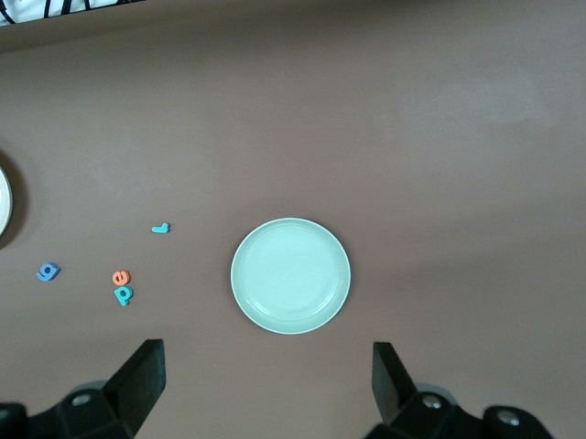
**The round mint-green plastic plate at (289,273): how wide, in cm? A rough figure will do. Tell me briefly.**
Around 20 centimeters, I'd say.

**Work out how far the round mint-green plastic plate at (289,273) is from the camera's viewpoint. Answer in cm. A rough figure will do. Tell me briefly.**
Approximately 61 centimeters.

